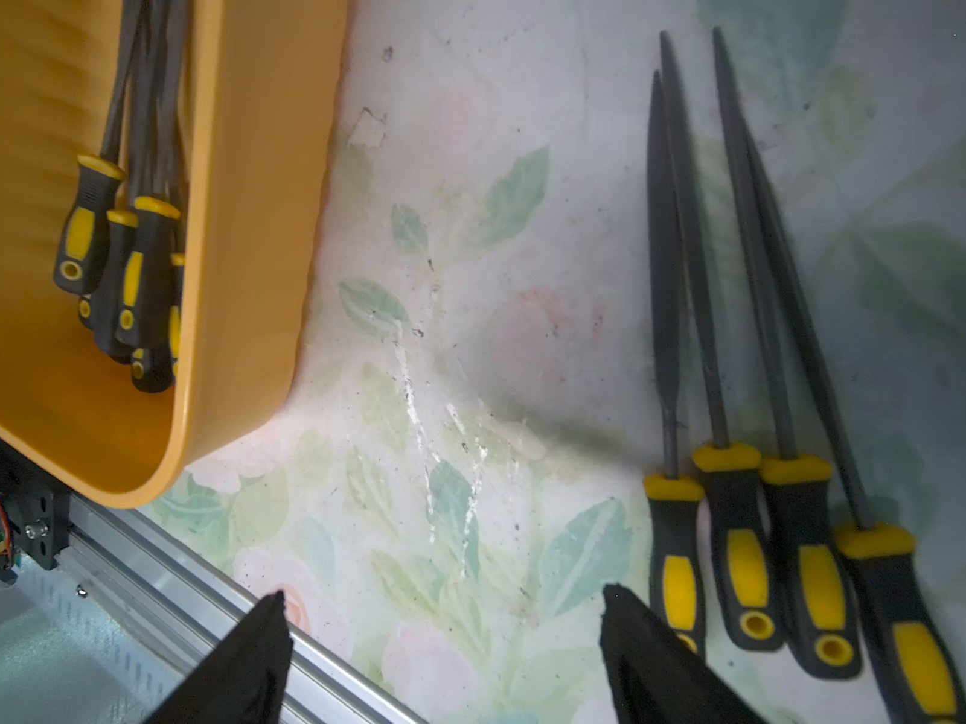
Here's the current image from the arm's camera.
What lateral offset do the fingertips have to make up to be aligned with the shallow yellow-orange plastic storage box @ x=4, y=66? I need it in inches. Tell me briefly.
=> Measured left/right from the fingertips, the shallow yellow-orange plastic storage box @ x=4, y=66 sits 7.1 inches left.
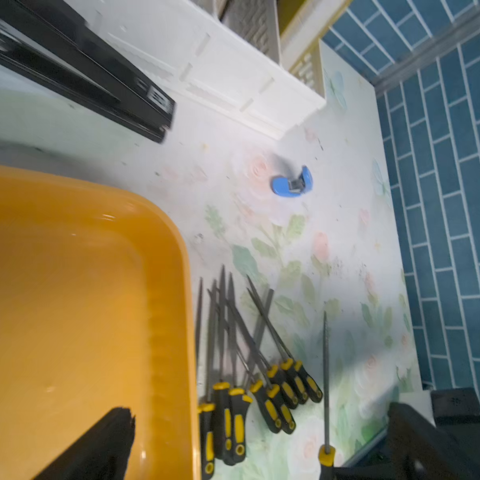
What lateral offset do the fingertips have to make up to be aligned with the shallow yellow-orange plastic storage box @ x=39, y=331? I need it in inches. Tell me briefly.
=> Measured left/right from the fingertips, the shallow yellow-orange plastic storage box @ x=39, y=331 sits 6.2 inches left.
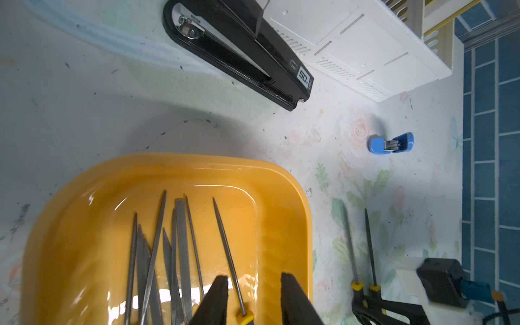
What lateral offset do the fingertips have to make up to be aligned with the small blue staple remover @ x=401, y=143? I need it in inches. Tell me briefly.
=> Measured left/right from the fingertips, the small blue staple remover @ x=401, y=143 sits 9.1 inches right.
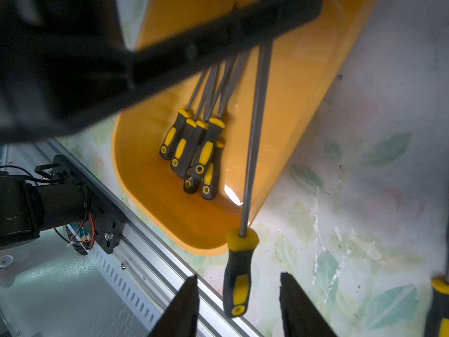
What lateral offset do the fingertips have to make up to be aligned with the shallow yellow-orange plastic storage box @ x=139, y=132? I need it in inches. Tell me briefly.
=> Measured left/right from the fingertips, the shallow yellow-orange plastic storage box @ x=139, y=132 sits 4.0 inches left.
